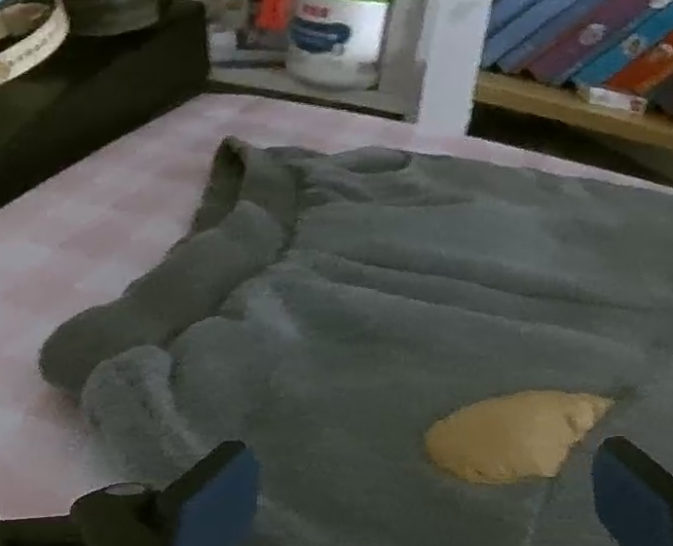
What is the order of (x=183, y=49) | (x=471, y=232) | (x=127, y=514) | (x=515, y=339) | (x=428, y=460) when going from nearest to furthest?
(x=127, y=514) < (x=428, y=460) < (x=515, y=339) < (x=471, y=232) < (x=183, y=49)

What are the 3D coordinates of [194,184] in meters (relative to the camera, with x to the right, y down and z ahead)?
(-0.081, -0.050, 0.409)

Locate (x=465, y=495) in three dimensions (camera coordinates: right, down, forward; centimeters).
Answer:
(3.5, 6.2, 19.5)

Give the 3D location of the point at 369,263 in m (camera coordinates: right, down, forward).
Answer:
(0.014, -0.004, 0.308)

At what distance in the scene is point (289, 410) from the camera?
0.218 metres

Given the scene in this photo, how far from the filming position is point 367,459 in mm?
204

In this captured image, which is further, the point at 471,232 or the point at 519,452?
the point at 471,232

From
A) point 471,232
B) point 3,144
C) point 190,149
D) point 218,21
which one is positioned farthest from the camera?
point 218,21

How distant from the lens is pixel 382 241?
0.312 m

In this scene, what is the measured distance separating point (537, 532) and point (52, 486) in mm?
138

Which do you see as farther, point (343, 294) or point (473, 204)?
point (473, 204)

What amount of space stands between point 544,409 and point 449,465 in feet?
0.161

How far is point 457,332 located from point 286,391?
2.93 inches

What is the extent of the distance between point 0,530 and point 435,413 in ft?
0.529

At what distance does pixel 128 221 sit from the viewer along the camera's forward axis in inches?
13.95

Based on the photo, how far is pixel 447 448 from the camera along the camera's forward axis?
0.692 feet

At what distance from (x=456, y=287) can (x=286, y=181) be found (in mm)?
108

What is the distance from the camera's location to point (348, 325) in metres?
0.259

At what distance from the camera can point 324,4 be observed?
61.1 cm

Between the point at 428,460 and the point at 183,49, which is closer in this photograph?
the point at 428,460

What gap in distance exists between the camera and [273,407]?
0.716 feet

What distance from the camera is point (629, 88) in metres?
0.601
